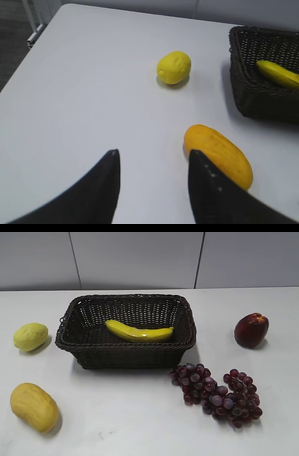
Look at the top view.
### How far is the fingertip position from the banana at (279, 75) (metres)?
0.437 metres.

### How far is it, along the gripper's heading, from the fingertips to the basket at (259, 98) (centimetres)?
25.8 centimetres.

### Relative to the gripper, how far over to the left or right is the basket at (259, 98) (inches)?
Right: 6.9 inches.

